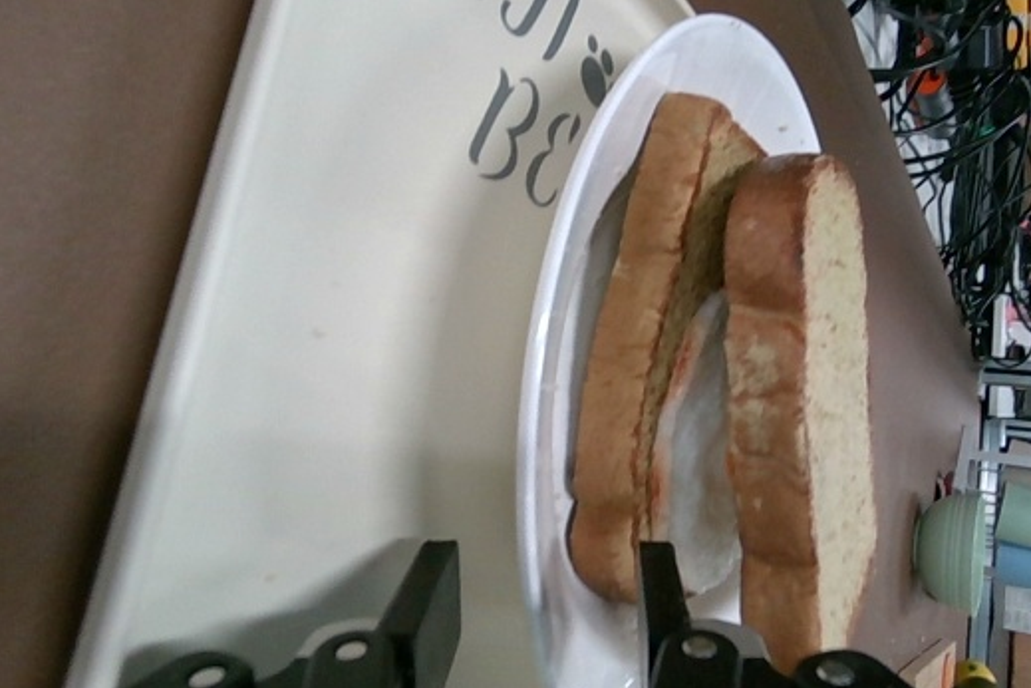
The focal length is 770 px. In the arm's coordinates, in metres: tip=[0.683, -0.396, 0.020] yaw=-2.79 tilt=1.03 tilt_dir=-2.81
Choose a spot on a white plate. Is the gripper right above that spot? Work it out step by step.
White plate: pixel (718, 56)
Where the gripper would land: (546, 584)
Offset right in the image ~ 0.082 m
Offset up in the image ~ 0.122 m
Image right, in the arm's axes = (cos(yaw), sin(yaw)) = (cos(-2.79), sin(-2.79)) = (-0.939, -0.344)
Image up, in the arm's axes = (-sin(yaw), cos(yaw)) = (0.344, -0.939)
Move = offset right * image right + offset up * image up = 0.082 * (-0.939, -0.344) + 0.122 * (0.344, -0.939) = (-0.035, -0.143) m
Target = tip + move = (0.683, -0.396) + (-0.035, -0.143) = (0.648, -0.539) m
Length of the move = sqrt((-0.035)**2 + (-0.143)**2) = 0.147 m
Lined up (within 0.02 m)? 0.147 >= 0.02, so no
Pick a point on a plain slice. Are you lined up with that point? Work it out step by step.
Plain slice: pixel (696, 154)
Where the gripper would land: (546, 584)
Offset right in the image ~ 0.049 m
Offset up in the image ~ 0.093 m
Image right, in the arm's axes = (cos(yaw), sin(yaw)) = (cos(-2.79), sin(-2.79)) = (-0.939, -0.344)
Image up, in the arm's axes = (-sin(yaw), cos(yaw)) = (0.344, -0.939)
Move = offset right * image right + offset up * image up = 0.049 * (-0.939, -0.344) + 0.093 * (0.344, -0.939) = (-0.014, -0.104) m
Target = tip + move = (0.683, -0.396) + (-0.014, -0.104) = (0.669, -0.500) m
Length of the move = sqrt((-0.014)**2 + (-0.104)**2) = 0.105 m
Lined up (within 0.02 m)? 0.105 >= 0.02, so no
